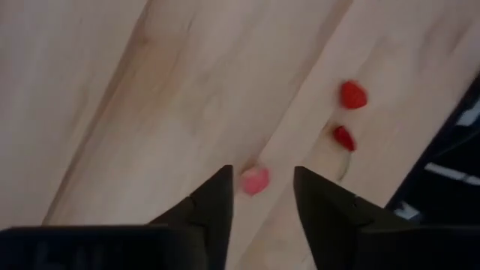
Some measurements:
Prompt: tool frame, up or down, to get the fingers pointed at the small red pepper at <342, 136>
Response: down

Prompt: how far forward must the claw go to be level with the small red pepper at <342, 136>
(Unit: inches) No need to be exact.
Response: 5

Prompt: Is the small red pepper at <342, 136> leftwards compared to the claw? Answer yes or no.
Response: no

